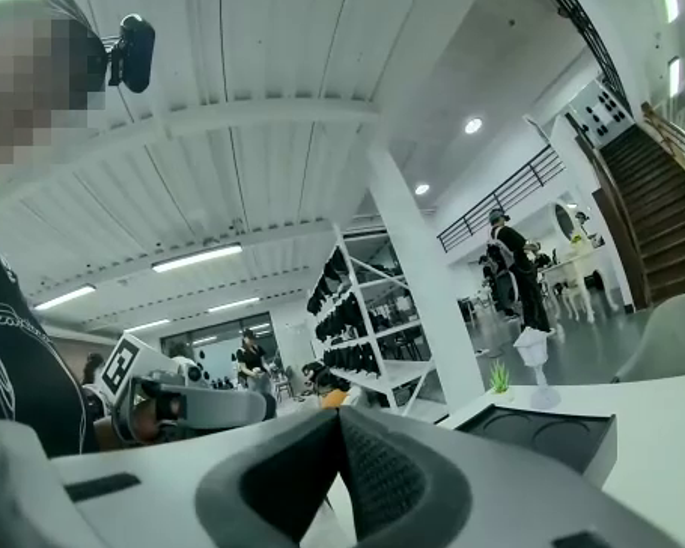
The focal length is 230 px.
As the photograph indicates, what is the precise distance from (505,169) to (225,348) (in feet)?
30.334

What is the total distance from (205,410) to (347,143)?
2551 mm

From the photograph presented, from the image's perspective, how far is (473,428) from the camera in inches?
12.63

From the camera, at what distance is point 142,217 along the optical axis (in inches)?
79.86

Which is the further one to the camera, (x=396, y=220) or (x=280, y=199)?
(x=280, y=199)

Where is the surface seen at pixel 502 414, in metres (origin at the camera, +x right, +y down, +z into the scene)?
(0.298, 0.253, 0.322)

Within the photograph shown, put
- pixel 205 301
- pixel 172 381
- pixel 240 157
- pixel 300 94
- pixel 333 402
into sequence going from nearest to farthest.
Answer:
1. pixel 172 381
2. pixel 300 94
3. pixel 240 157
4. pixel 333 402
5. pixel 205 301

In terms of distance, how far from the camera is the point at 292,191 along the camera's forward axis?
2.691 metres

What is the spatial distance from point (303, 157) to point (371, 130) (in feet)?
2.403

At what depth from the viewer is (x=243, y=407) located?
14.9 centimetres

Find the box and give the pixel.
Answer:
(545,437)

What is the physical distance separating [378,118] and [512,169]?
6123 millimetres

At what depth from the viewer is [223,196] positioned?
2321 mm

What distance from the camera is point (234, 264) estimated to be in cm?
386.1

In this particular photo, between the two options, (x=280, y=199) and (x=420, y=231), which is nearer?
(x=420, y=231)

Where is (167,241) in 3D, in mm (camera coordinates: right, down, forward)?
(-2308, -476, 2590)

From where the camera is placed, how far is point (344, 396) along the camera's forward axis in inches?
97.31

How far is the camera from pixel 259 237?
3159 millimetres
